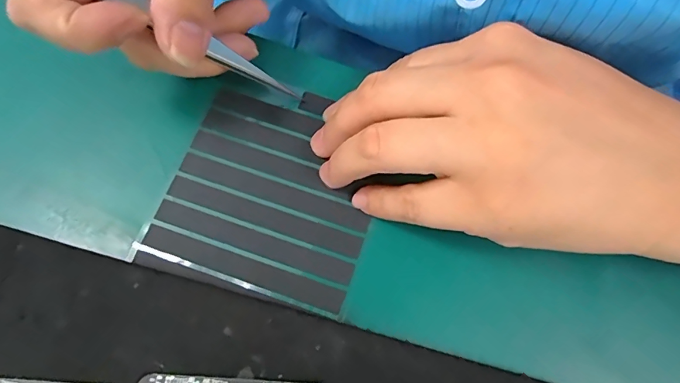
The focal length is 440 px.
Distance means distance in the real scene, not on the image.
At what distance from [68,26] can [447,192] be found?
0.466 ft

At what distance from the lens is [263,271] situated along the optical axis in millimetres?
195

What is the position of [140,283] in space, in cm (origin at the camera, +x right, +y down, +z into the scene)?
(-8.0, 3.7, 17.7)

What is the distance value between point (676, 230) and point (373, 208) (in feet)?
0.344

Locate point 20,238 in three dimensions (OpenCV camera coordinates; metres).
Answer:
(-0.134, 0.019, 0.184)

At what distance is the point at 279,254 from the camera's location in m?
0.197

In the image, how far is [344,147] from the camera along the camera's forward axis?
6.81 inches

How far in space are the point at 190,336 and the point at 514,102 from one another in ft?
0.476

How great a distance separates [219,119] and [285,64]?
0.046 m

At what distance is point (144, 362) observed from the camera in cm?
16.6

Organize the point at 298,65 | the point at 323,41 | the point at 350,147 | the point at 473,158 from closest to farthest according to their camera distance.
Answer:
the point at 473,158 → the point at 350,147 → the point at 298,65 → the point at 323,41

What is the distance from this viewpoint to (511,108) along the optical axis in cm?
13.8

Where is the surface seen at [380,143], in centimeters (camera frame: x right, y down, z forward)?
(1.4, -1.7, 15.5)

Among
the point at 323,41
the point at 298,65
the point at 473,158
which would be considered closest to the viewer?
the point at 473,158

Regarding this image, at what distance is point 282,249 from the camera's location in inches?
7.76

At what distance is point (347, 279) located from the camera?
0.190 meters

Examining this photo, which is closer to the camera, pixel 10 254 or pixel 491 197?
pixel 491 197

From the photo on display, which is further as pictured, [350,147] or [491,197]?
[350,147]

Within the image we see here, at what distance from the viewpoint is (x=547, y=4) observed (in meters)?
0.149

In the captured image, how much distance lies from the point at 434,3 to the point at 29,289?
19.6 centimetres

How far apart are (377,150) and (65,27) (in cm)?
11.4

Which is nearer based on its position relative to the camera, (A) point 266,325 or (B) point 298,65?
(A) point 266,325

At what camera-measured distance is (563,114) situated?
0.141 meters
